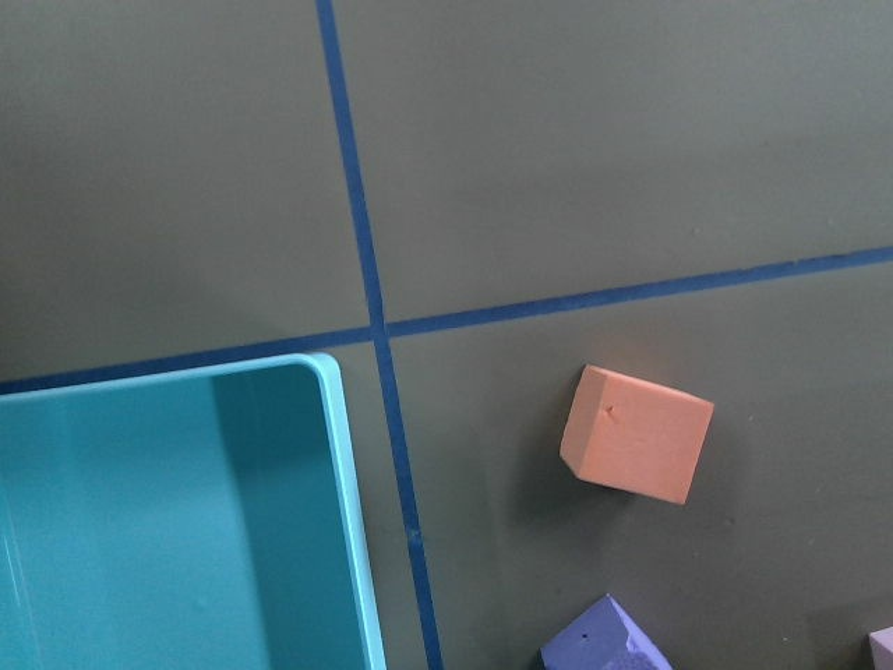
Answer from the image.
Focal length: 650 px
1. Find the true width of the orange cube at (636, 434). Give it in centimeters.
around 7.9 cm
